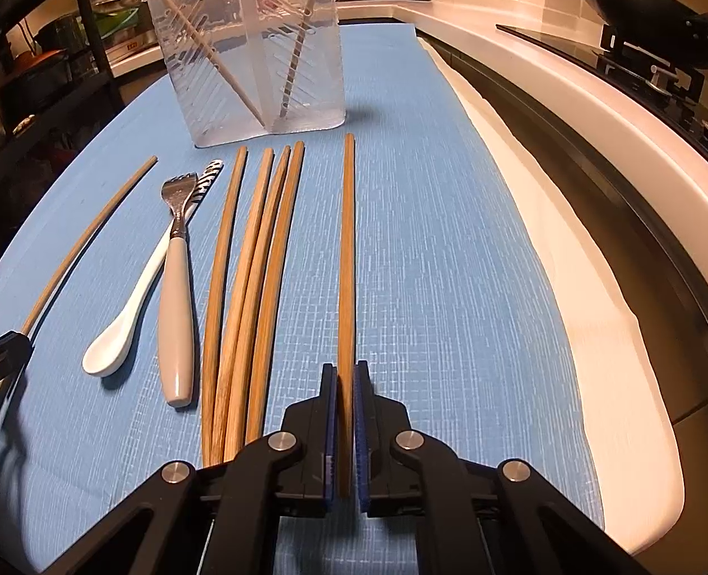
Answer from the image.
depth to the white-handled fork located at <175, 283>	15.2 cm.
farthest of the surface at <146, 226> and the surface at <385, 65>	The surface at <385, 65>.
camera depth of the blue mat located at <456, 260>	16.5 cm.
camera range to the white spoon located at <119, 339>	13.3 cm.
